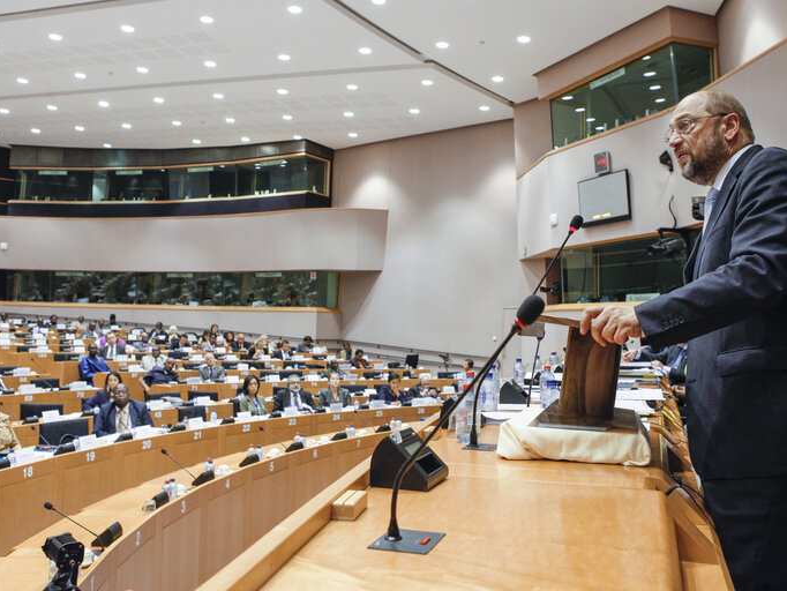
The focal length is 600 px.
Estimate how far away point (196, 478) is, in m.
3.656
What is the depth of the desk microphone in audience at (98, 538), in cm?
247.6
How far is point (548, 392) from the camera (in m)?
2.865
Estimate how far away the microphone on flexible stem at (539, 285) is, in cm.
214.8
